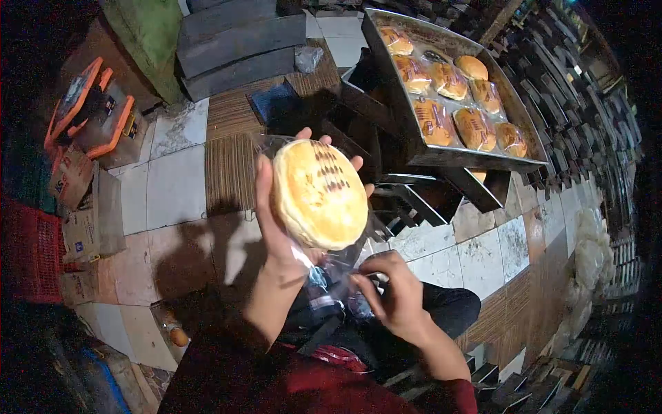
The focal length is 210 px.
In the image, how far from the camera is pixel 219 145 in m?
0.930

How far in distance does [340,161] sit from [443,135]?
198mm

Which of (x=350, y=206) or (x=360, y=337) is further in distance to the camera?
(x=360, y=337)

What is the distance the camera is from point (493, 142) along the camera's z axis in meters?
0.304

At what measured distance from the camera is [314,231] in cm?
17.1

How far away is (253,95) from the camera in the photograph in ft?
3.352

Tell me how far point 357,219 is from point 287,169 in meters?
0.084

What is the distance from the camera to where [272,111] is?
1015 millimetres

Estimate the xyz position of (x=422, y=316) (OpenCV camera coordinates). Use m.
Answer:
(0.123, 0.141, 0.227)

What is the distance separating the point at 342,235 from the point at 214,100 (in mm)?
1230

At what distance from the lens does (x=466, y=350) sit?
845 mm

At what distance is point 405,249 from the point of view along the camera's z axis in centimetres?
92.8

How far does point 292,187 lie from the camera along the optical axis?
16.9 cm

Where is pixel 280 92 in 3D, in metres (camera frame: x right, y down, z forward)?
(-0.258, -0.642, 1.037)

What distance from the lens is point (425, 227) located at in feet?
3.178

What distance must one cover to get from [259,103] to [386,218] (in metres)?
0.879

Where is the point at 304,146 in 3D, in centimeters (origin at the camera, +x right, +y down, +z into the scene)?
(-2.1, -5.8, 19.6)

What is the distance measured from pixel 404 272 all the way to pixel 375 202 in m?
0.577

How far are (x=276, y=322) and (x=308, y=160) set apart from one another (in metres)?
0.210
